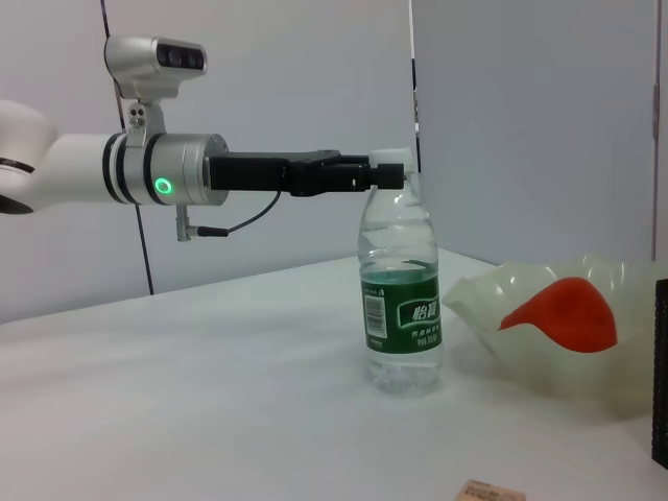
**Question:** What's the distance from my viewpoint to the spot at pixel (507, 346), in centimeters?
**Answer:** 45.2 centimeters

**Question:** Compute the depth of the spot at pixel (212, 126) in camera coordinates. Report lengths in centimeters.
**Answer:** 83.8 centimeters

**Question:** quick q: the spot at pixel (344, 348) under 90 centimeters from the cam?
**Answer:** yes

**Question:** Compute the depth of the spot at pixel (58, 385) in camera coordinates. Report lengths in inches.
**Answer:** 22.1 inches

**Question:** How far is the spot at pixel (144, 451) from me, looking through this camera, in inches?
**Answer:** 17.2 inches

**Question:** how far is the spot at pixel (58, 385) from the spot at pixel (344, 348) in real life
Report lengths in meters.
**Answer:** 0.254 meters

